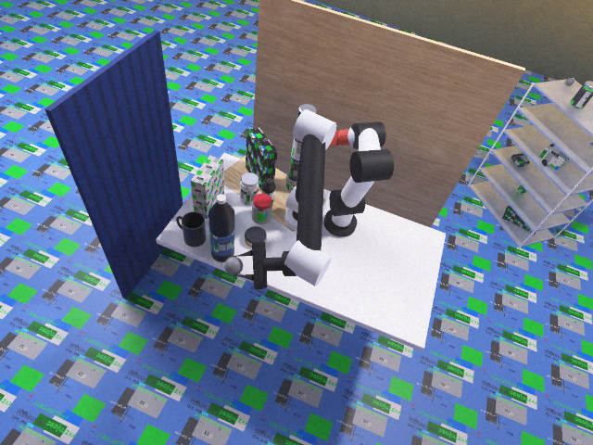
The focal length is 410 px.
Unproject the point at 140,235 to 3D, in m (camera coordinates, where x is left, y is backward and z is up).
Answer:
(0.763, -2.026, -0.066)

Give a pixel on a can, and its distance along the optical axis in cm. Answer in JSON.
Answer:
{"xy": [255, 235], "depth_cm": 160.0}

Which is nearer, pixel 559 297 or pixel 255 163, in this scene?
pixel 255 163

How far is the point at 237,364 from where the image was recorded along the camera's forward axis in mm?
1986

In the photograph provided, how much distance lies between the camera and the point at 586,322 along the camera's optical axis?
93.82 inches

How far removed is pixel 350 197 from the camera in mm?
1514

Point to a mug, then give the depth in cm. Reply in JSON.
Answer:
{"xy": [193, 235], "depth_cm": 151.7}

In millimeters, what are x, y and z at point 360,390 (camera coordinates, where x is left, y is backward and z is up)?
(-308, -1981, -804)

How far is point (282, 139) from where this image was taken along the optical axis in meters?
2.201

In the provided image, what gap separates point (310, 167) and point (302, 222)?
0.575 ft

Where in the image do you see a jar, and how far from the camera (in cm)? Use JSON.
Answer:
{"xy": [261, 209], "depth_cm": 160.7}

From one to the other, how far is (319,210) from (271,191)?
0.511 meters

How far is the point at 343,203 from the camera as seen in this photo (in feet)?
5.135

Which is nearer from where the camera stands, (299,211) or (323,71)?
(299,211)

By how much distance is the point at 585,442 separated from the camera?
195.7cm

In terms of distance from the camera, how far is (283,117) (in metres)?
2.092

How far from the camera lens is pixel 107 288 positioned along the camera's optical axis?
7.054ft

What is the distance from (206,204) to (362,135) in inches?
25.84

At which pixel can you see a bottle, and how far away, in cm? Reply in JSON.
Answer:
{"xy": [221, 229], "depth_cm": 139.4}

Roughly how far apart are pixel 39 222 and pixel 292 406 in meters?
1.726

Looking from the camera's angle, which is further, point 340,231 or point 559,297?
point 559,297
